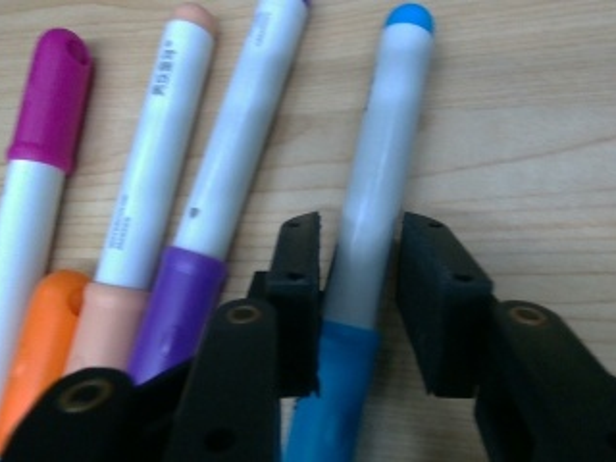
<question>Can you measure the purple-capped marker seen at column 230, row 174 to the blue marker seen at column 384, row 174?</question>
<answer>Around 4.1 centimeters.</answer>
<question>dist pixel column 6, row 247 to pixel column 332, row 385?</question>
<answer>Around 10.3 centimeters.</answer>
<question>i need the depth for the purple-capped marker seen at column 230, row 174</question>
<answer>Around 11.4 centimeters.</answer>
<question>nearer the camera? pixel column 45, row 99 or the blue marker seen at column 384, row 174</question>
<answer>The blue marker seen at column 384, row 174.</answer>
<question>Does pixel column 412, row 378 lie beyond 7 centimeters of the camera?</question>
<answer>Yes.</answer>
